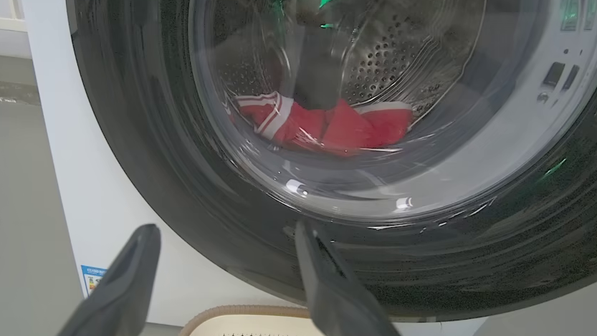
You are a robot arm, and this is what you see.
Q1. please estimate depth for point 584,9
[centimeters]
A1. 33 cm

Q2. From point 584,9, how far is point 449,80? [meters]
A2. 0.11 m

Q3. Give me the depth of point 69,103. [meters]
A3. 0.30 m

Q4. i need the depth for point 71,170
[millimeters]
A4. 346 mm

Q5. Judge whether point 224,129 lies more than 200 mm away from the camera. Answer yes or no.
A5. yes

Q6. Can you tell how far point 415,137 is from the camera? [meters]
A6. 0.42 m

